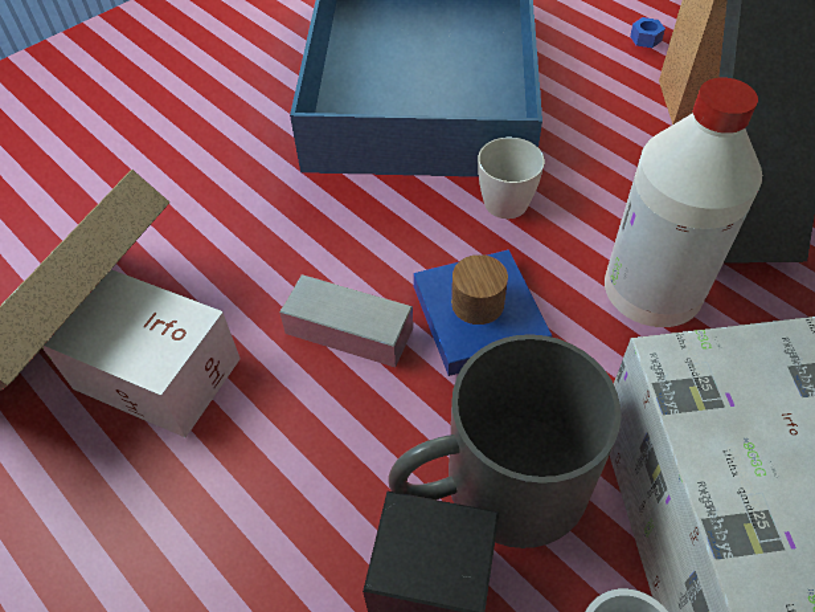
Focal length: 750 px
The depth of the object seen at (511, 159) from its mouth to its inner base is 37 millimetres.
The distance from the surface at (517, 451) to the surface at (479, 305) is 94 millimetres.
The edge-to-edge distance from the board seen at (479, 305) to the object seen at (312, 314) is 11 millimetres.
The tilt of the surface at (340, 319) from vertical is 90°.
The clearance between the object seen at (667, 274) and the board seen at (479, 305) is 56 millimetres.
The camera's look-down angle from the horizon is 53°.
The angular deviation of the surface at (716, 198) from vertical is 33°.
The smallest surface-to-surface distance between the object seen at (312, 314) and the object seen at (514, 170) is 115 millimetres.
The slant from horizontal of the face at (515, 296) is 0°.
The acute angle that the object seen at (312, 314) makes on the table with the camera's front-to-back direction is 67°.
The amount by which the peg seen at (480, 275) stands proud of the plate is 29 millimetres.
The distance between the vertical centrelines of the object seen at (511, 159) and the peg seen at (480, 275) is 112 millimetres.
